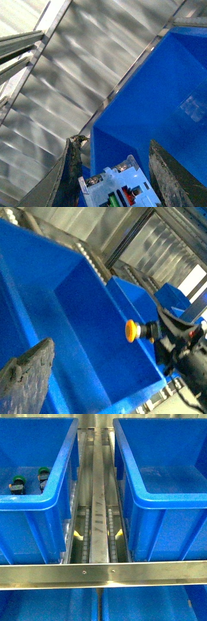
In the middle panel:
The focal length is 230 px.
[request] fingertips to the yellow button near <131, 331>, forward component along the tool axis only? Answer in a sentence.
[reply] The yellow button near <131, 331> is 23.4 cm ahead.
